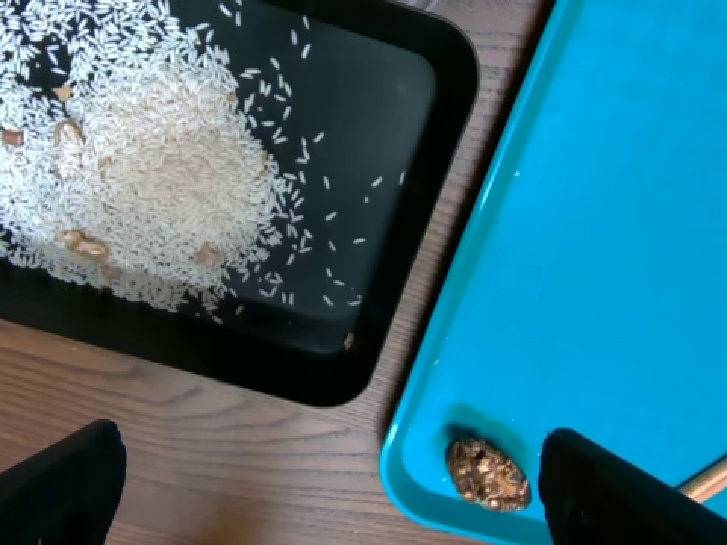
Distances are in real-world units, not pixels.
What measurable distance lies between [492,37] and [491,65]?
1.3cm

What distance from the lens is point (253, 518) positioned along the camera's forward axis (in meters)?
0.321

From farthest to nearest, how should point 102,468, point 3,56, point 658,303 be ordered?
point 658,303 → point 3,56 → point 102,468

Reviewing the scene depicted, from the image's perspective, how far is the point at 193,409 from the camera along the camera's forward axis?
0.293m

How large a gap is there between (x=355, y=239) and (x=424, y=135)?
0.063 m

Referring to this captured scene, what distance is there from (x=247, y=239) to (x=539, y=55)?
0.165 m

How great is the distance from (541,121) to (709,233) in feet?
0.362

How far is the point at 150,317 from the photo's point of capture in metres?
0.265

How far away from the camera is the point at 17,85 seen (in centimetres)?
22.9

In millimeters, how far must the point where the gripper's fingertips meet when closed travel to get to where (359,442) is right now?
221

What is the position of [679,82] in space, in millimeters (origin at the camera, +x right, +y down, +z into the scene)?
(150, -91, 242)

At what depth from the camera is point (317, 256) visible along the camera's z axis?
262 mm

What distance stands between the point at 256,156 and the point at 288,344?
0.345ft

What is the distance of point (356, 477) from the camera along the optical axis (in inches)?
12.29

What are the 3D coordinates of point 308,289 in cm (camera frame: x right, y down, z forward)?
(-3.1, 1.0, 26.8)

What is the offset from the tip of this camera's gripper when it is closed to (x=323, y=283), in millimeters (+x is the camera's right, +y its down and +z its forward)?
(-16, -28, 172)

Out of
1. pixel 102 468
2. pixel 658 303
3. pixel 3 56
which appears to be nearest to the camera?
pixel 102 468

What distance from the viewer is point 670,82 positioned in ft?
0.794

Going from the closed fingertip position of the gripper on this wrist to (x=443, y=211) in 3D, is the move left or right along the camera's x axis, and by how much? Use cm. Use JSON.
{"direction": "right", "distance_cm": 4.8}

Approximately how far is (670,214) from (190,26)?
25.7 cm

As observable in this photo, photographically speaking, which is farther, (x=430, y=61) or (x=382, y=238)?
(x=382, y=238)

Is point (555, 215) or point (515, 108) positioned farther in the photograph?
point (555, 215)

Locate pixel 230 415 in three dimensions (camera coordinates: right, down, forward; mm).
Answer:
(-81, 87, 296)

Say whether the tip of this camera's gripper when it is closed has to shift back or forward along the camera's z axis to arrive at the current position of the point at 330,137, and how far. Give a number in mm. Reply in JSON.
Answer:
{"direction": "forward", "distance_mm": 148}

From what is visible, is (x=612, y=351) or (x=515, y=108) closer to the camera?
(x=515, y=108)

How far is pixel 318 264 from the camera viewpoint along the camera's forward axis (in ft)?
0.864

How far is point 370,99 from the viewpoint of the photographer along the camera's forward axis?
0.238 m
